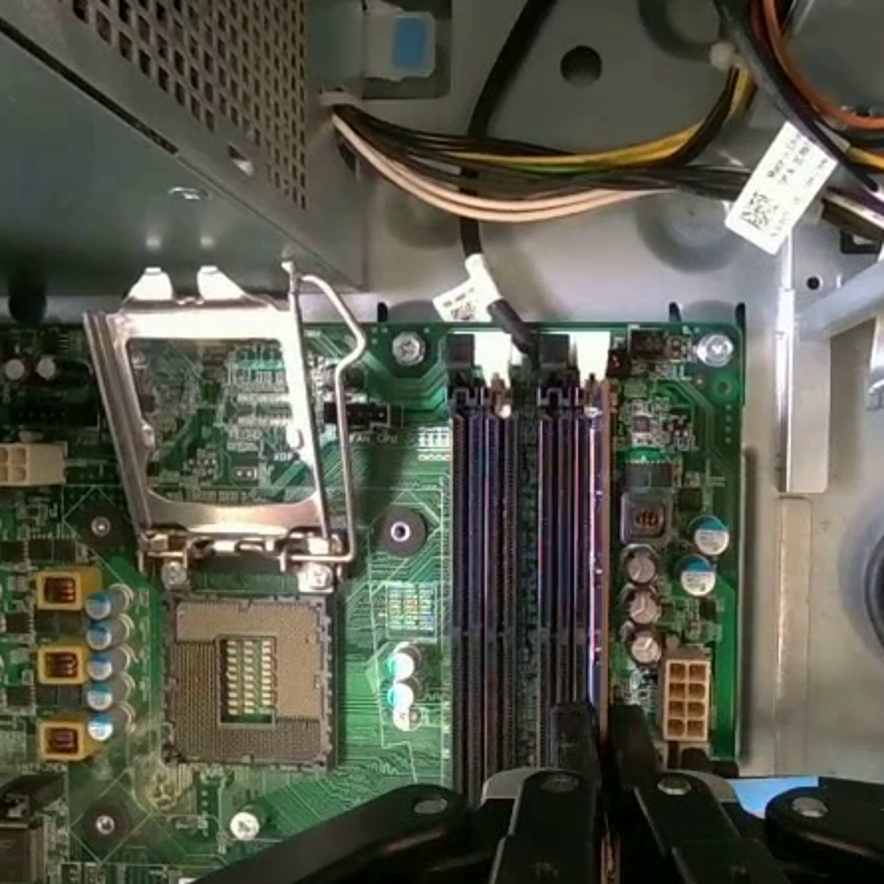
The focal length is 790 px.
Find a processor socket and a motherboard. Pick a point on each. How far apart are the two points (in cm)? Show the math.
Processor socket: at (249, 678), depth: about 19.1 cm
Motherboard: at (169, 577), depth: about 19.0 cm
Offset across the image: about 3.1 cm
Depth offset = 19.1 - 19.0 = 0.1 cm
Total distance = sqrt(offset across the image^2 + depth offset^2) = sqrt(3.1^2 + 0.1^2) = 3.1 cm
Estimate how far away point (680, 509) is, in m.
0.18
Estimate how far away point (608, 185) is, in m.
0.18
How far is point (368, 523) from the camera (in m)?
0.19
